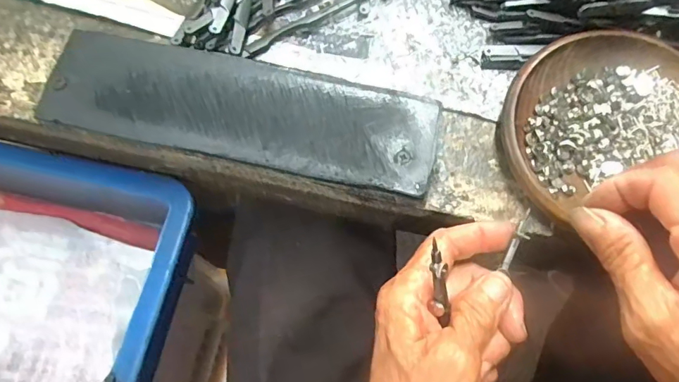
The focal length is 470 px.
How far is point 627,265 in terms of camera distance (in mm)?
197

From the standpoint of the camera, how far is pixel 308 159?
0.241m

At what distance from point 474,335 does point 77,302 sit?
0.278 meters

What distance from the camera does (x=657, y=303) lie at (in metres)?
0.185

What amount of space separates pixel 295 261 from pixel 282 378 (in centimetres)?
6.9

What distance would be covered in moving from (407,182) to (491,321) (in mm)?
76

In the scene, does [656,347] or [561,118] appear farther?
[561,118]

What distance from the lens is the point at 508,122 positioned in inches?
9.60

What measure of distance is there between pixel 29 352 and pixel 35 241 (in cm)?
7.8

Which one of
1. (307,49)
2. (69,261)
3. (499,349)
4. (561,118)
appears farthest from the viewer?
(69,261)

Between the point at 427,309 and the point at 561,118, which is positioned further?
the point at 561,118

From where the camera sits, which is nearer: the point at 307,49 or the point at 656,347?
the point at 656,347

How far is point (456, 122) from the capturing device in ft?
0.861

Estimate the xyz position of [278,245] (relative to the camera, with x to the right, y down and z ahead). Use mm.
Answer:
(-39, 35, 297)

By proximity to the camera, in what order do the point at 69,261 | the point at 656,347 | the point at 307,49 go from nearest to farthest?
the point at 656,347 < the point at 307,49 < the point at 69,261

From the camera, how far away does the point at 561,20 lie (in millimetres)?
262

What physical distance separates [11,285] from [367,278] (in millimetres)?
258

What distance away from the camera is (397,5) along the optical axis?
28.7 cm

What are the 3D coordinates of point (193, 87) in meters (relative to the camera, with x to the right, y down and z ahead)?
(-0.080, -0.057, 0.256)

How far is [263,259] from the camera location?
0.961 feet

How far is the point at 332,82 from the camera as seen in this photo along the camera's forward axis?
0.257m

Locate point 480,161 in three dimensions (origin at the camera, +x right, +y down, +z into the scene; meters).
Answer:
(0.077, -0.016, 0.255)

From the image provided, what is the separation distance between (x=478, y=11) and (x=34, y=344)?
0.370 meters
